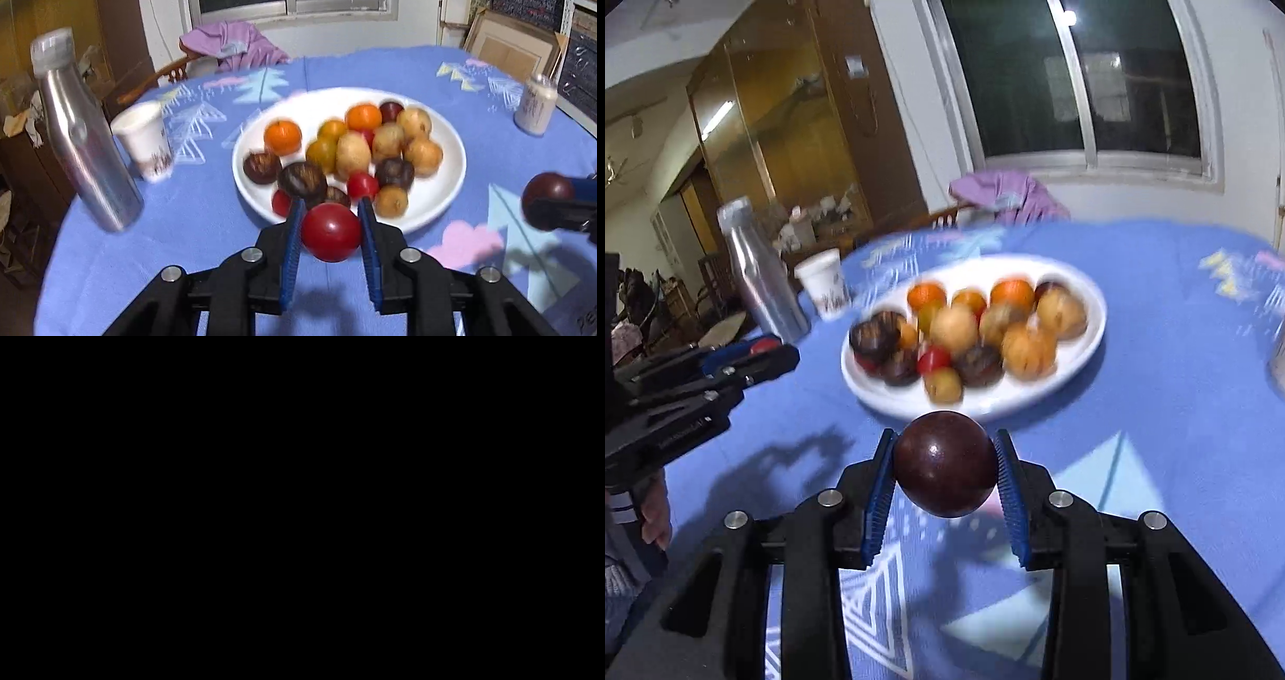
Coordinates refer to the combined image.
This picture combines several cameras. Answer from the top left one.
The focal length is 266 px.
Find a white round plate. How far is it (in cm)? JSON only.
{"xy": [457, 157], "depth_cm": 26.6}
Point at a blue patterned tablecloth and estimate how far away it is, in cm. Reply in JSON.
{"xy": [420, 70], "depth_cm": 55.2}
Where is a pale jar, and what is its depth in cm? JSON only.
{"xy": [536, 105], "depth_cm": 32.5}
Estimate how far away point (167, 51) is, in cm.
118.1
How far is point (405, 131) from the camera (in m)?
0.30
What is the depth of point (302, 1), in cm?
133.2
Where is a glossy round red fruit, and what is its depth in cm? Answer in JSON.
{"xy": [331, 232], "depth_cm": 10.2}
